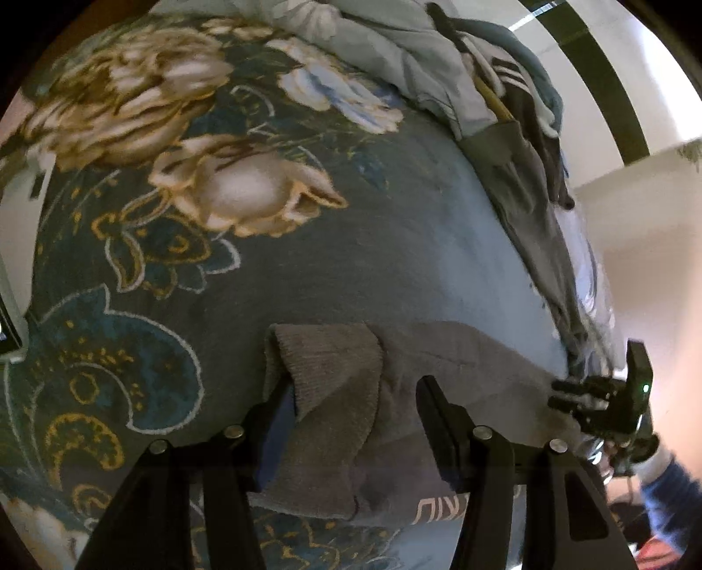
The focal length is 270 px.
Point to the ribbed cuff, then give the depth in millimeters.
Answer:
(334,382), 134 millimeters

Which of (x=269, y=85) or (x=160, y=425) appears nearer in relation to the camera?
(x=160, y=425)

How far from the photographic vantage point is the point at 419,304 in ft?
0.656

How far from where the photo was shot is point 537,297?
1.167 ft

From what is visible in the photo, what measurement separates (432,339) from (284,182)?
0.154m

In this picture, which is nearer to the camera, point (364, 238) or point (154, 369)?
point (154, 369)

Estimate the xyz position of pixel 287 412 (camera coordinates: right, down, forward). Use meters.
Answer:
(-0.027, 0.042, 0.097)

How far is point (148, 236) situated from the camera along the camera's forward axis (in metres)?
0.108

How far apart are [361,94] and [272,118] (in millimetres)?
141

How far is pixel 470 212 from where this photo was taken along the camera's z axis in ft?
0.936

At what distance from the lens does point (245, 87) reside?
16.0 cm

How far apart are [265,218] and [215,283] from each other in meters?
0.052

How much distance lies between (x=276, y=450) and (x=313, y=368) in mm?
54

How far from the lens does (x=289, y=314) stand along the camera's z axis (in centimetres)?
14.5

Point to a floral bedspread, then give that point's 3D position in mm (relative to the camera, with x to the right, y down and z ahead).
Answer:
(145, 263), at (-107, -21, 105)

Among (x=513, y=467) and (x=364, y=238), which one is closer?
(x=513, y=467)

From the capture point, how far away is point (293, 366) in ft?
0.399

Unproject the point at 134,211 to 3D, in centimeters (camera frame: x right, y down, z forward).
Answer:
(-12.1, -5.2, 10.4)

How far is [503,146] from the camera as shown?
291 millimetres
